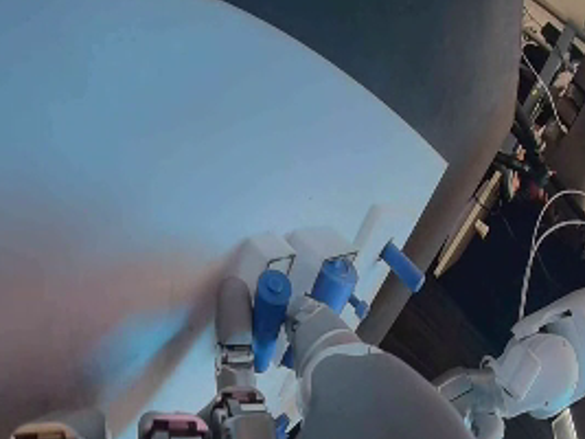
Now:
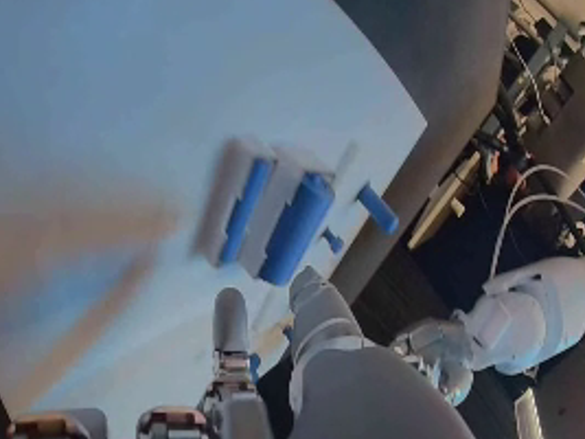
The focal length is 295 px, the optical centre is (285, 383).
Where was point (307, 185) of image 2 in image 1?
[328, 273]
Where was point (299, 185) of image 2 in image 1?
[318, 273]
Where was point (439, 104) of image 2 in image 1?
[458, 142]
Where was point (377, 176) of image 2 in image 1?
[399, 230]
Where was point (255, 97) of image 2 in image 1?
[263, 194]
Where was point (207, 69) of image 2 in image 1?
[206, 180]
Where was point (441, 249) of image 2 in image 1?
[467, 273]
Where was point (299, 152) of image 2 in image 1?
[316, 238]
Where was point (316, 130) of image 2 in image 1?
[333, 207]
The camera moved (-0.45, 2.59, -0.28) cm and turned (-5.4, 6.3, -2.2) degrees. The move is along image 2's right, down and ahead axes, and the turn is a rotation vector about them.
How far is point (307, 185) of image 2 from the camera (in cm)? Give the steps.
Same point in image 1: (328, 273)
Lens distortion: too large to triangulate
Estimated depth ≈ 13.8 cm
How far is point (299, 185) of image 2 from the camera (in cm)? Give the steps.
Same point in image 1: (318, 273)
Lens distortion: too large to triangulate
Estimated depth ≈ 13.8 cm
